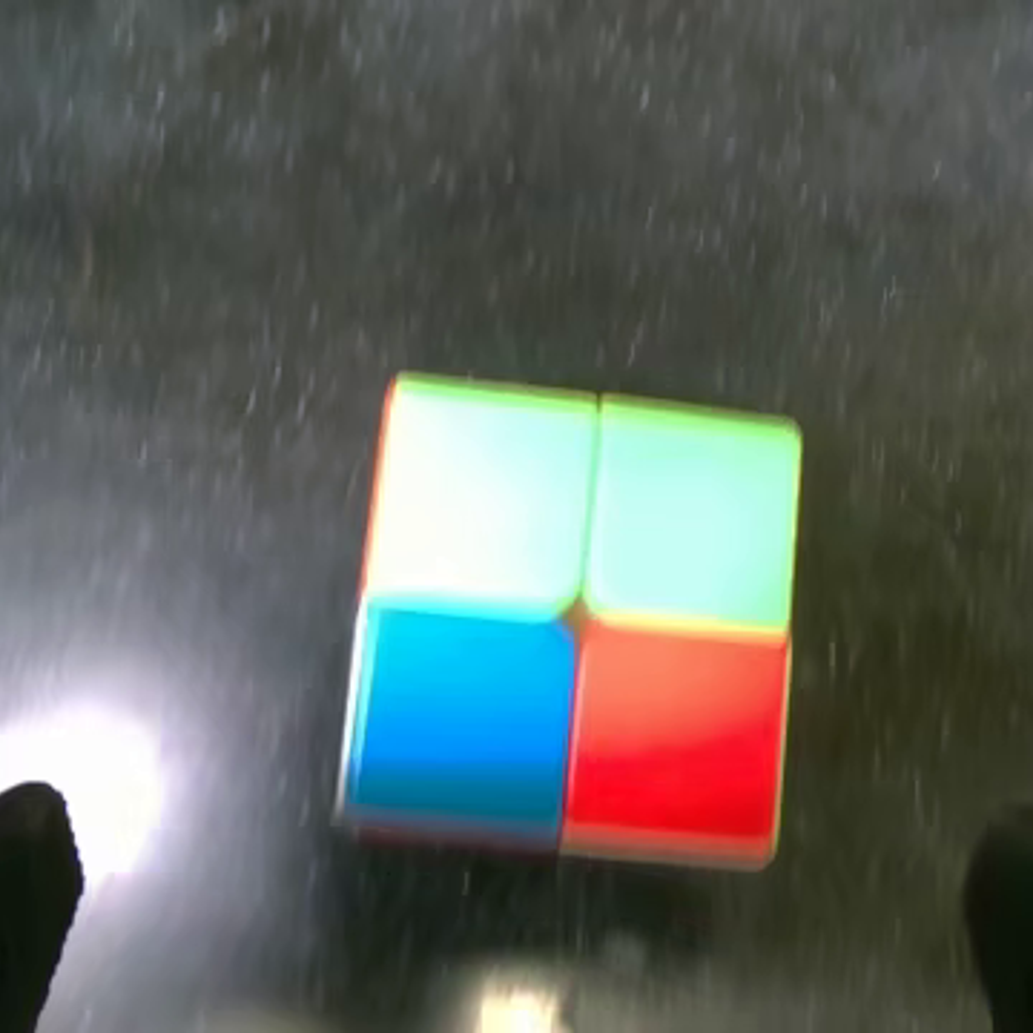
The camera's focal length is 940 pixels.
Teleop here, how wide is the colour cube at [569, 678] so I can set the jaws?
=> 5.0 centimeters
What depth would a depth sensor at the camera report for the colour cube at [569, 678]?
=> 10.7 centimeters
